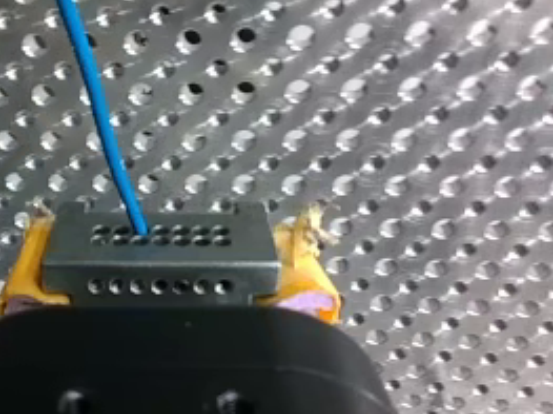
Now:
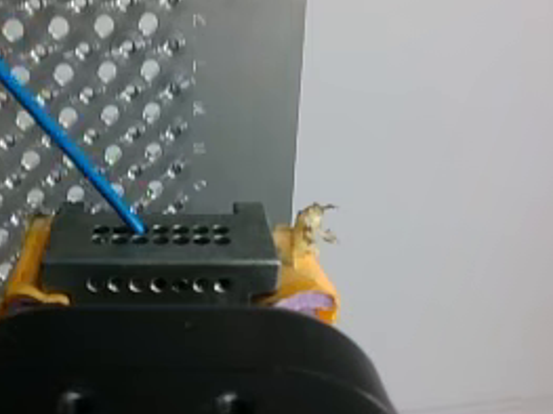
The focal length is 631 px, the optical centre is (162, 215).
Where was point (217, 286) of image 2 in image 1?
moved
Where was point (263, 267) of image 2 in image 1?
moved
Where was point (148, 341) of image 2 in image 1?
on the gripper
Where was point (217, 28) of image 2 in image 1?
out of view
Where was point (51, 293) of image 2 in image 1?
moved
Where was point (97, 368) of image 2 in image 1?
on the gripper
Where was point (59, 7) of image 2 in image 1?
out of view
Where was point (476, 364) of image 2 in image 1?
out of view
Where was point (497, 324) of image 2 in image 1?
out of view
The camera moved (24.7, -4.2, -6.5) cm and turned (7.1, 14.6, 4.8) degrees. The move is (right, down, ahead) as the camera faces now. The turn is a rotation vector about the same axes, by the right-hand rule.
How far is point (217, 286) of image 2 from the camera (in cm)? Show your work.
Same point in image 1: it moved, so can't triangulate
Depth ≈ 12.3 cm
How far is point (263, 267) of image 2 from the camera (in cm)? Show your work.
Same point in image 1: it moved, so can't triangulate
Depth ≈ 12.1 cm
